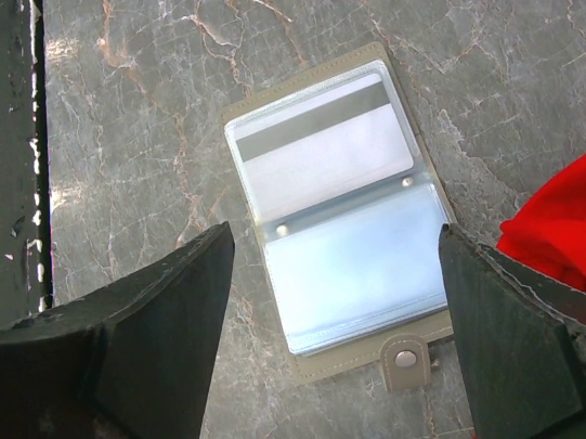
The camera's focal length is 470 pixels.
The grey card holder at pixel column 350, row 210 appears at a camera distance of 24.3 centimetres.
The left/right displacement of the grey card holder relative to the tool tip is 0.7 centimetres right.
